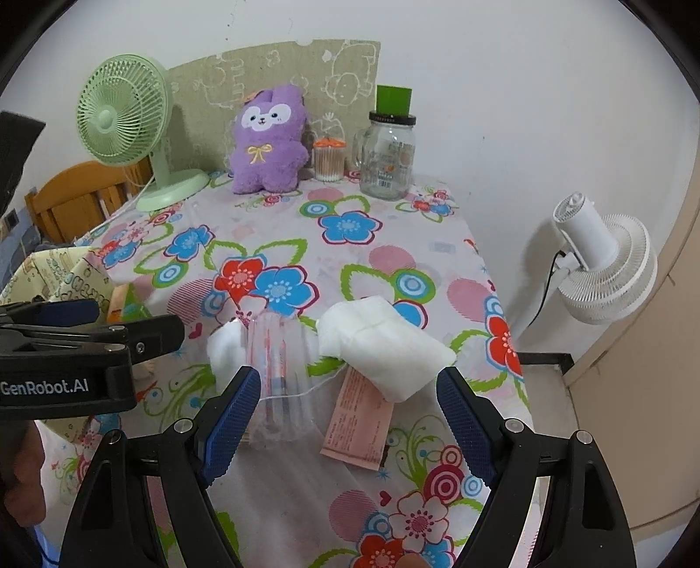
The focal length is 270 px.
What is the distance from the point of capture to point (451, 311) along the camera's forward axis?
250 mm

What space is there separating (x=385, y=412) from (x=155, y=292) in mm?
270

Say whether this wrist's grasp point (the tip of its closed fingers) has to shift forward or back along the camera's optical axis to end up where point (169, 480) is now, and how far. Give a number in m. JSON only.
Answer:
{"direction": "back", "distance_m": 0.083}

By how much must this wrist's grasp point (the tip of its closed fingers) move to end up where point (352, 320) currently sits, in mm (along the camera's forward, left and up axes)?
(65, -2, 21)

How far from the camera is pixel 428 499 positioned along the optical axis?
13.4 centimetres

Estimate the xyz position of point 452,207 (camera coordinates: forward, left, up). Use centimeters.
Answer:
(41.4, -17.7, 15.5)

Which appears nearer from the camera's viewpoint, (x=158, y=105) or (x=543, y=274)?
(x=158, y=105)

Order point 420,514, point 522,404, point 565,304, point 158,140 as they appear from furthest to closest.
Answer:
point 565,304
point 158,140
point 522,404
point 420,514

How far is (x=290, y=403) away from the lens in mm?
169

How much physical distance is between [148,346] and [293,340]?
132mm

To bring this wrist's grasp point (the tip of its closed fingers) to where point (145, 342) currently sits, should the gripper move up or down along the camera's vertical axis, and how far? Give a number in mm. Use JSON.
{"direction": "up", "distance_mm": 18}

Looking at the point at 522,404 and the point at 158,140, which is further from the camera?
the point at 158,140

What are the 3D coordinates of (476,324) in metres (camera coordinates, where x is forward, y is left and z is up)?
(0.239, -0.124, -0.025)

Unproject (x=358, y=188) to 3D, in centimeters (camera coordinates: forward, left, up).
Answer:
(43.9, -1.8, 19.1)

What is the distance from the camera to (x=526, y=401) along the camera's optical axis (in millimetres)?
182

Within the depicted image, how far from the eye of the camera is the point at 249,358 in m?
0.185

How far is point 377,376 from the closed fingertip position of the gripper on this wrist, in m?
0.041

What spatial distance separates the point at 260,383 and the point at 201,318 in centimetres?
15.4

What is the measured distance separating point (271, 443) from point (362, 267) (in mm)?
197

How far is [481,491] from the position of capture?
13.4 cm

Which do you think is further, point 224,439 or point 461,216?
point 461,216

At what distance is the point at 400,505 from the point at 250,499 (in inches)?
3.76

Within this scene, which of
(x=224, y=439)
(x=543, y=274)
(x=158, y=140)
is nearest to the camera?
(x=224, y=439)

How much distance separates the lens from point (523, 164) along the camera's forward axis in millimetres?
446

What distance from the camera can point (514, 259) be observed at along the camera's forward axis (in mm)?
627

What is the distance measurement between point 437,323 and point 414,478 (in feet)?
0.460

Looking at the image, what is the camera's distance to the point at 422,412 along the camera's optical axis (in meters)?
0.179
